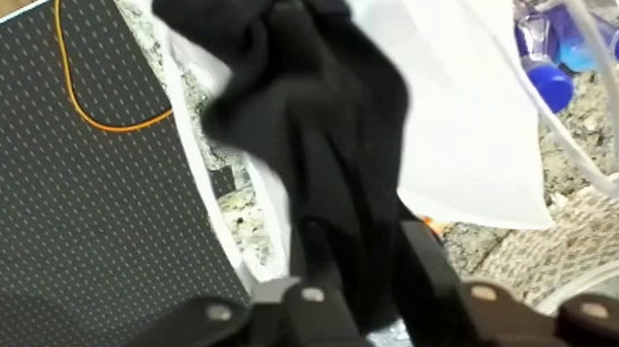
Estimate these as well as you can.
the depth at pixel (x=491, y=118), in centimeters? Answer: I'd say 26.4 cm.
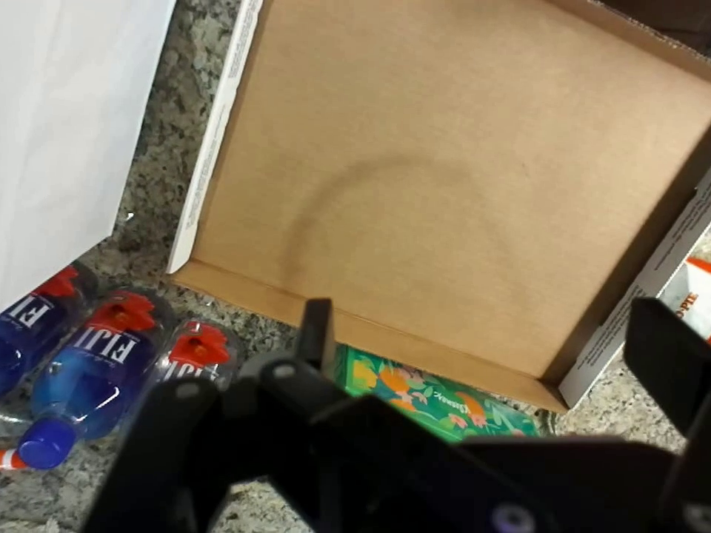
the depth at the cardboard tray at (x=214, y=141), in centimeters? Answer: I'd say 43.0 cm.
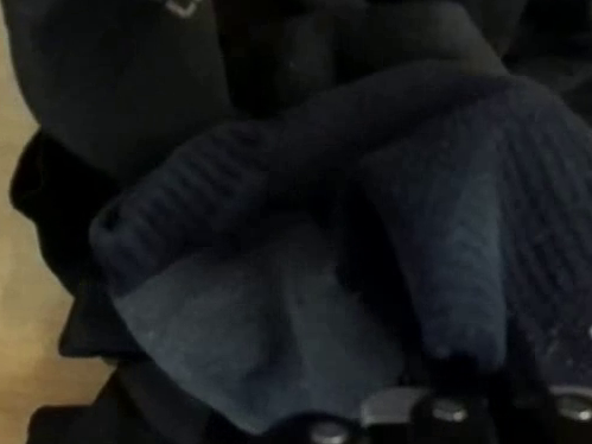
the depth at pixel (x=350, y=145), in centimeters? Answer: I'd say 16.2 cm.
